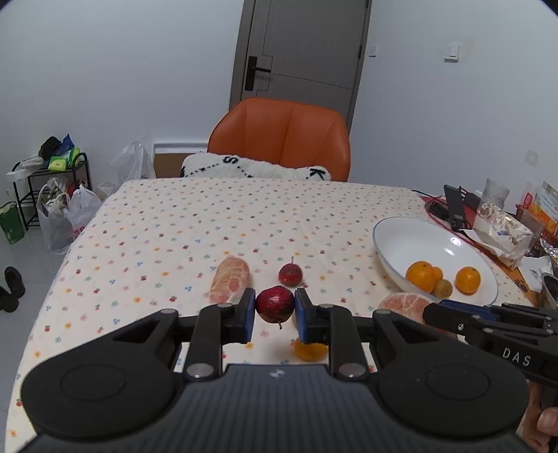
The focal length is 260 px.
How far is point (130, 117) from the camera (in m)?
1.371
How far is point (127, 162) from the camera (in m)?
1.298
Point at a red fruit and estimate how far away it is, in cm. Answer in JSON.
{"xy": [274, 302], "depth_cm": 14.0}
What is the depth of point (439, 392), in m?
0.044
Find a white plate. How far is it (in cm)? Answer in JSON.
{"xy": [404, 241], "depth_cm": 37.1}
